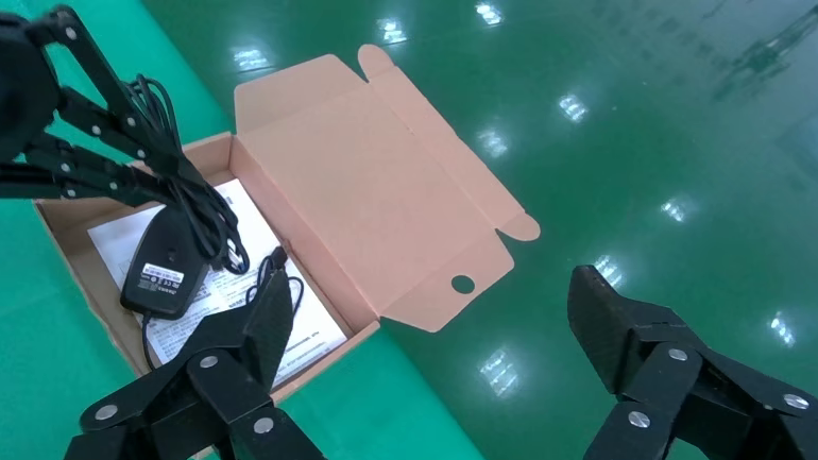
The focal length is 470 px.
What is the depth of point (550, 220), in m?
0.545
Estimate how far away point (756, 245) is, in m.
0.630
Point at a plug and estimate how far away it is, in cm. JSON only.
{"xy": [167, 271], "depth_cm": 38.7}
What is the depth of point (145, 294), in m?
0.376
